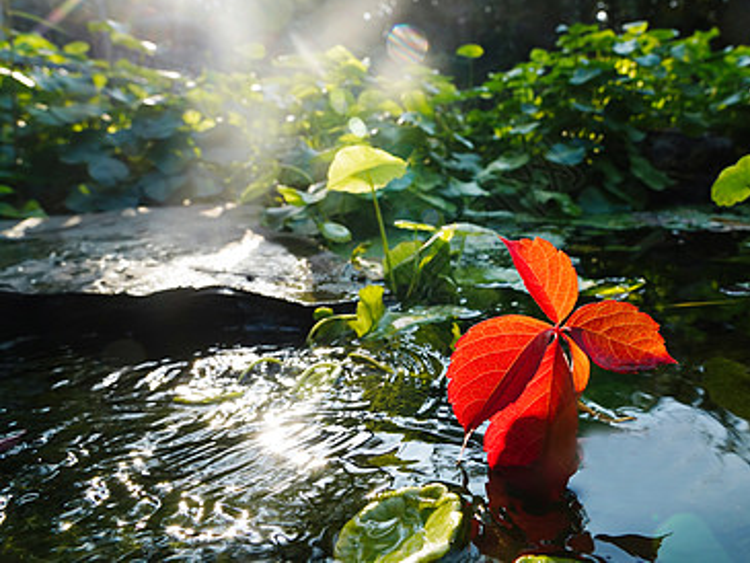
Tell me how far into the scene the round green leaf seen at (362, 169) sits, measured from the camera. Reply in plain English.
=> The camera sees the round green leaf seen at (362, 169) at a depth of 44.3 centimetres.
Which is nearer in depth, pixel (40, 301) or the wet leaf seen at (545, 276)? Reply in plain English.
=> The nearer to the camera, of pixel (40, 301) and the wet leaf seen at (545, 276), is the wet leaf seen at (545, 276).
How far into the scene is pixel (545, 288), counting from the camera? Reply in plain English.
=> Looking through the camera, pixel (545, 288) is about 28.8 centimetres away.
Need depth of the sunlit leaf seen at (539, 422) from the camera. Reply in plain English.
=> In this image, the depth of the sunlit leaf seen at (539, 422) is roughly 29.5 centimetres.
the depth at pixel (321, 475)? Reply in plain English.
=> In this image, the depth of pixel (321, 475) is roughly 31.1 centimetres.
From this vantage point, how far off is pixel (514, 418)? Reply in plain English.
=> Pixel (514, 418) appears at a camera distance of 29.6 centimetres.
